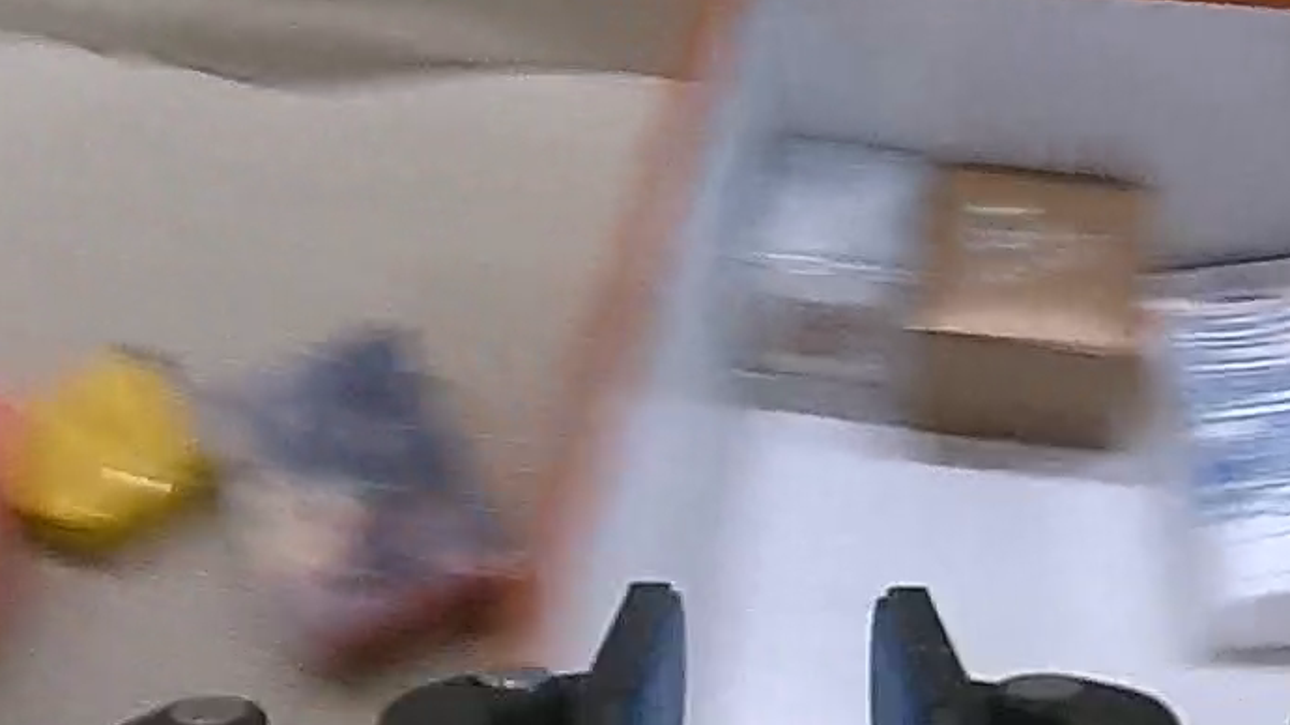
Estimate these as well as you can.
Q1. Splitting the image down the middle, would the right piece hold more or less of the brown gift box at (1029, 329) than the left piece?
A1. More.

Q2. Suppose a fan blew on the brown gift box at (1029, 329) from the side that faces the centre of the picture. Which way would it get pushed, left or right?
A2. Right.

